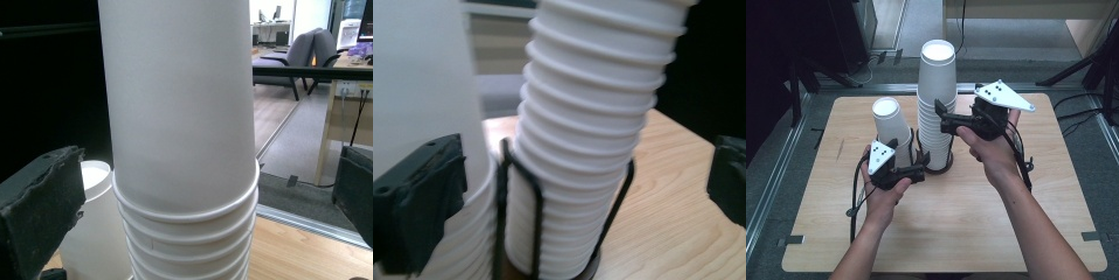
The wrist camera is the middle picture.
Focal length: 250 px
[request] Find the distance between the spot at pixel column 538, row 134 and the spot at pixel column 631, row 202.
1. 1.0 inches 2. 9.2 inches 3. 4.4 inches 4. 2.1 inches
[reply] 2
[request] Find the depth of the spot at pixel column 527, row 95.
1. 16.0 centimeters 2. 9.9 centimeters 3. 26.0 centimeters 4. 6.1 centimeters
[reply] 1
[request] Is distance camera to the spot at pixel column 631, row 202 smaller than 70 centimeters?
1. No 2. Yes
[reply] 2
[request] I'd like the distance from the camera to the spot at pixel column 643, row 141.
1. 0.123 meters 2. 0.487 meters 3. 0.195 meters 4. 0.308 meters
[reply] 2
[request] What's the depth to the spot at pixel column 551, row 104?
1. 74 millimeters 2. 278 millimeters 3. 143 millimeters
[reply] 3
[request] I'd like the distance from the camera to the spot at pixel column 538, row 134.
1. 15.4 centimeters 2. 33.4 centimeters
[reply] 1
